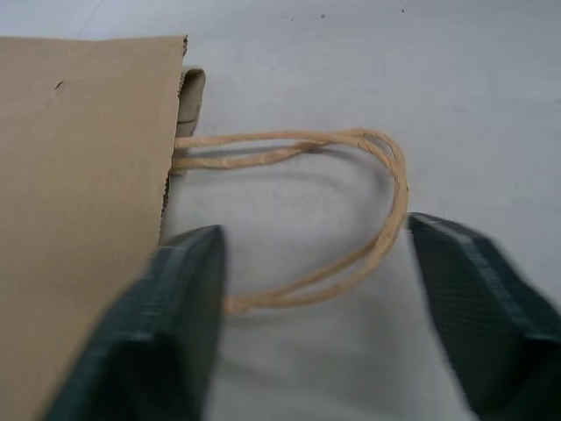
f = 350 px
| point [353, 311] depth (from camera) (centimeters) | 10 |
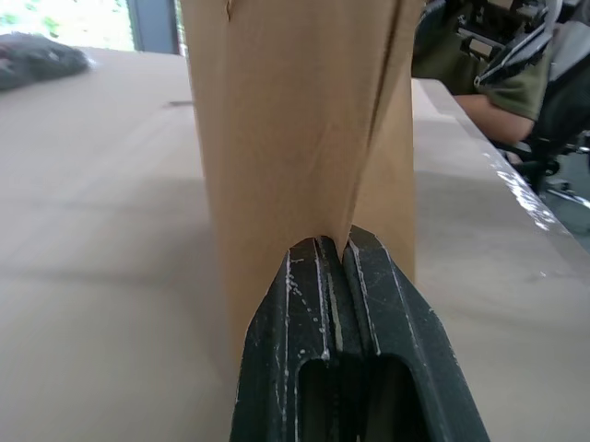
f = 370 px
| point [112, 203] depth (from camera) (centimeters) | 27 |
